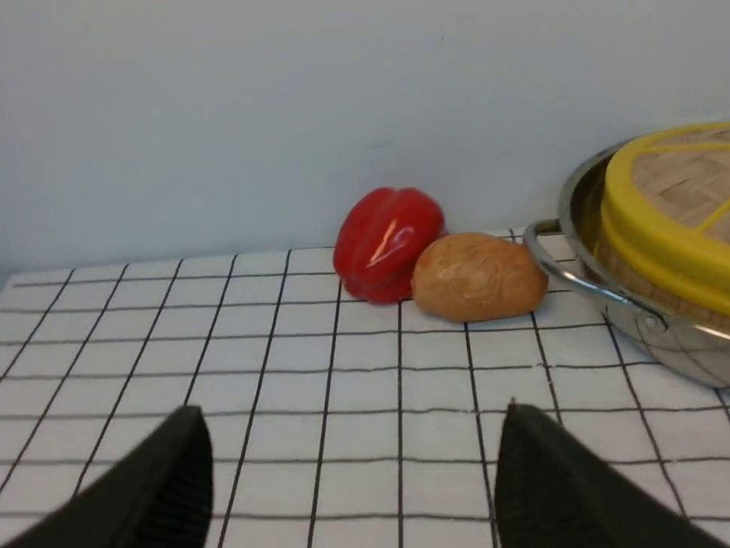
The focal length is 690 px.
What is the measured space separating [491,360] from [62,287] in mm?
381

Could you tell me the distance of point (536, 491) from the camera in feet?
0.324

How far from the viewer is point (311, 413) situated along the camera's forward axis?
1.458 feet

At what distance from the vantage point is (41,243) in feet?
2.019

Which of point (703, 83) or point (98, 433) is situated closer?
point (98, 433)

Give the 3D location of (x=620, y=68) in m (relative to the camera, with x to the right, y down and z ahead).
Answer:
(0.190, -0.153, 0.526)

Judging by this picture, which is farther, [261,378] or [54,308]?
[54,308]

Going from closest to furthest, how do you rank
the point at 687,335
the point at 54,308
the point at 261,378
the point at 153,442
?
the point at 153,442, the point at 687,335, the point at 261,378, the point at 54,308

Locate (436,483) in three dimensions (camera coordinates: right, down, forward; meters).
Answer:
(0.040, 0.118, 0.388)

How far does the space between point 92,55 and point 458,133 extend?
0.286 meters

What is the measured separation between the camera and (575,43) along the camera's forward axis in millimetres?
516

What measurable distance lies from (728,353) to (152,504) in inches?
14.86

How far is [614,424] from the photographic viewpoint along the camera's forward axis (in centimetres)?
41.1

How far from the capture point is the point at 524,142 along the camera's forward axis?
21.95 inches

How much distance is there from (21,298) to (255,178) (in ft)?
0.760

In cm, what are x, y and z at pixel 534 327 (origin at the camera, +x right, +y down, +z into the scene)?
(12.0, 3.8, 49.1)

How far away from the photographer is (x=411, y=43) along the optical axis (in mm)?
510

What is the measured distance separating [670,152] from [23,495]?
474 mm

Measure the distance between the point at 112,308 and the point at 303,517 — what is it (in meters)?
0.278

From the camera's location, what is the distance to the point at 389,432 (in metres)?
0.424

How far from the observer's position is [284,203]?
0.588 meters

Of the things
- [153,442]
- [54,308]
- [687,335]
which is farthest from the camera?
[54,308]
